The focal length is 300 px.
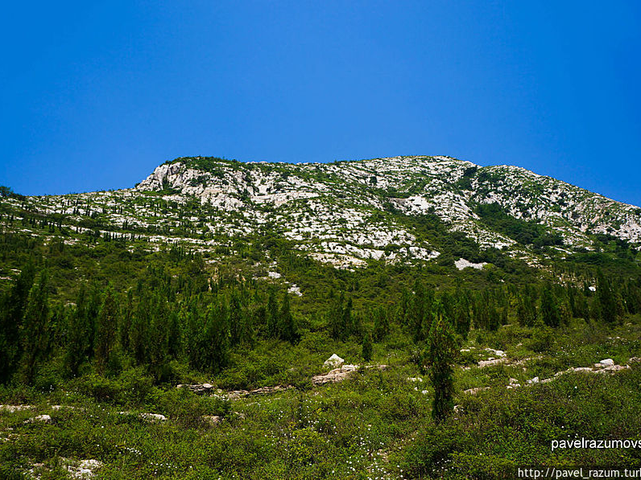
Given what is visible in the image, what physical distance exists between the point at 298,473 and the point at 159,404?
9624mm

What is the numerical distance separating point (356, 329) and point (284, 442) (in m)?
26.6

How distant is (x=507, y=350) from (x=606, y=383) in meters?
14.6

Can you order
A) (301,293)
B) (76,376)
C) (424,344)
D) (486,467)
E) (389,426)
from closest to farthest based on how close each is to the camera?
1. (486,467)
2. (389,426)
3. (76,376)
4. (424,344)
5. (301,293)

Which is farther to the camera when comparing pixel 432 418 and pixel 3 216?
pixel 3 216

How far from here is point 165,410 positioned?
1421cm

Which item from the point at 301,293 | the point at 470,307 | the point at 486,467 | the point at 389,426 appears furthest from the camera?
the point at 301,293

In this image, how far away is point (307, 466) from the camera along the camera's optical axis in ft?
29.3

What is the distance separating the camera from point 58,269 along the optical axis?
6012 centimetres

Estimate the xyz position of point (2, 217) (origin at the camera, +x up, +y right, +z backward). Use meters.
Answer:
(5.55, -81.01, -77.15)

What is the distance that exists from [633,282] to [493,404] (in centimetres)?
8719

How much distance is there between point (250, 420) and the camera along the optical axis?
12.9 m

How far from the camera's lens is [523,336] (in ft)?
103

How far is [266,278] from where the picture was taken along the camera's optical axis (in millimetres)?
70325

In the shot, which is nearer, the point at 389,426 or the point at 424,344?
the point at 389,426

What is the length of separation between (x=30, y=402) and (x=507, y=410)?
1924cm

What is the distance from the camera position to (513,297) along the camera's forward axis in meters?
58.4

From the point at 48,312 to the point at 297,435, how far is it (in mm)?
16930

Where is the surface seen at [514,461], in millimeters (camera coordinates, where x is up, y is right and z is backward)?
(-5518, 4803, -7532)

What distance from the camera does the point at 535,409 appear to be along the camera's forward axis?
409 inches

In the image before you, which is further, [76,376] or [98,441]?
[76,376]

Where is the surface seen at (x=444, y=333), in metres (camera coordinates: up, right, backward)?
(-3.90, 5.14, -12.57)

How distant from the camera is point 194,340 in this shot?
81.5ft
